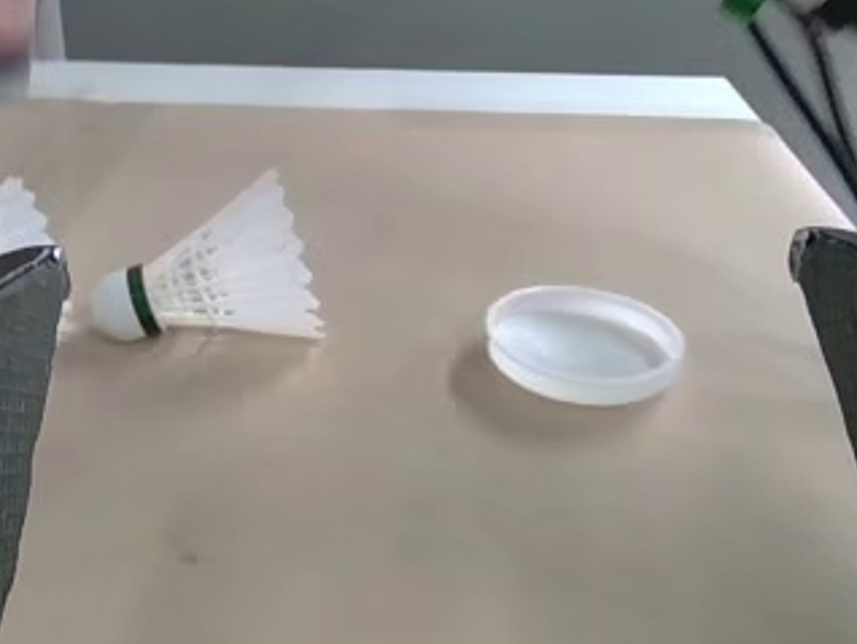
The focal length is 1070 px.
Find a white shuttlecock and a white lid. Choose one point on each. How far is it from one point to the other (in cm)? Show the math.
White shuttlecock: at (235, 278), depth ≈ 36.4 cm
White lid: at (575, 346), depth ≈ 36.5 cm
Offset across the image ≈ 11.8 cm
Depth offset = 36.5 − 36.4 = 0.1 cm
Distance = √(offset across the image² + depth offset²) = √(11.8² + 0.1²) = 11.8 cm
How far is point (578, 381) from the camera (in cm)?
33.4
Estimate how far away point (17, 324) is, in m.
0.09
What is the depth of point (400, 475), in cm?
30.6
